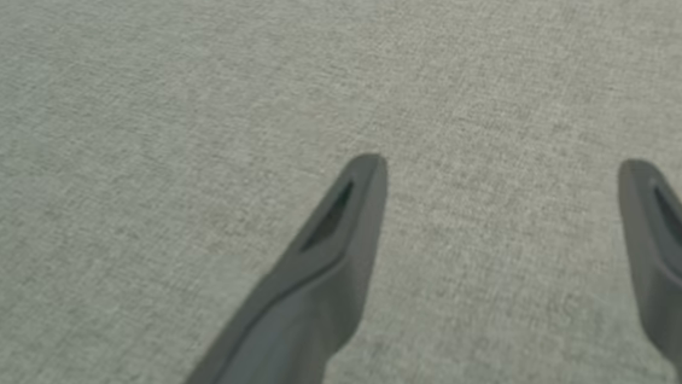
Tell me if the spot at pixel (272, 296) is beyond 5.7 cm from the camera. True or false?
true
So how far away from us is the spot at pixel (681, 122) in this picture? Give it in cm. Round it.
14 cm
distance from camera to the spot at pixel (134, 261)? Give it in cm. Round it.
16 cm
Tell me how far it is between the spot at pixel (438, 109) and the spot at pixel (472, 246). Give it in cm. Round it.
5 cm
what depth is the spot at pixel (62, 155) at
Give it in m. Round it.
0.20 m
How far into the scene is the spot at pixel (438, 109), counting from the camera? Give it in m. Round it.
0.17 m
